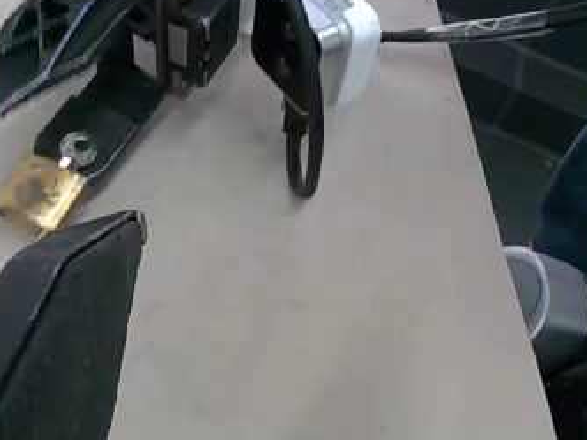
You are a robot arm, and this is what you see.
Operator: what's the gap in depth from the spot at (18, 320) to the spot at (221, 55)
In mm, please. Use a full sentence.
Robot: The depth gap between the spot at (18, 320) and the farther spot at (221, 55) is 191 millimeters.
Operator: Estimate the true distance between the spot at (221, 55) and the spot at (18, 320). In mm, please. Use a full sentence.
Robot: The Euclidean distance from the spot at (221, 55) to the spot at (18, 320) measures 204 millimeters.
Operator: How far into the scene is the spot at (280, 354), counting from the camera (mm)? Use a full sentence.
Robot: The distance from the camera to the spot at (280, 354) comes out to 241 millimeters.
Operator: What's the depth to the spot at (365, 370) (mm)? Use a full sentence.
Robot: Looking through the camera, the spot at (365, 370) is about 244 millimeters away.
Operator: I want to know how far the spot at (517, 433) is from the spot at (280, 354). In mm, please. Use a full sentence.
Robot: In the real scene, the spot at (517, 433) and the spot at (280, 354) are separated by 87 millimeters, point to point.
Operator: What's the depth to the spot at (306, 103) (mm)? Use a full sentence.
Robot: Judging by eye, the spot at (306, 103) is 246 millimeters from the camera.
Operator: What distance separates the spot at (161, 52) from the camera (mm)? Use a full sentence.
Robot: The camera sees the spot at (161, 52) at a depth of 257 millimeters.
